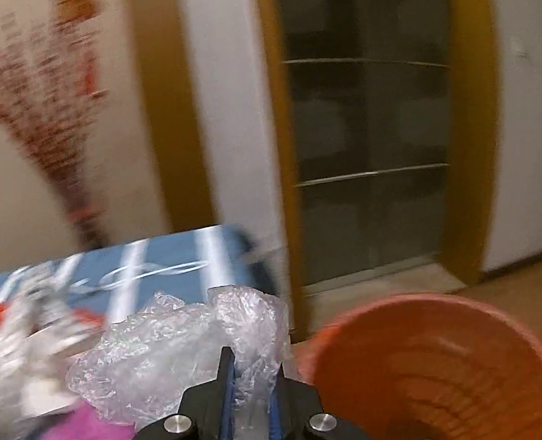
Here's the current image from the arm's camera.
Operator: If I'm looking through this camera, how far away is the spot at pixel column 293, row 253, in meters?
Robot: It's about 1.206 meters away.
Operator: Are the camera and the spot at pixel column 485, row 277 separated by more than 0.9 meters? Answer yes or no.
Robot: Yes.
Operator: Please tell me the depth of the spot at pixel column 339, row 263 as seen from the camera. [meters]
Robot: Roughly 1.657 meters from the viewpoint.
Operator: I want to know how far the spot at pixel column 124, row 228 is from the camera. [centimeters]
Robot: It's about 103.5 centimeters away.
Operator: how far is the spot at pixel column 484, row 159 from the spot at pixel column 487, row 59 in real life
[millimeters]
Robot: Looks like 458 millimeters.
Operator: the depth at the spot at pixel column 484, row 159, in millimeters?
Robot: That's 1323 millimeters.
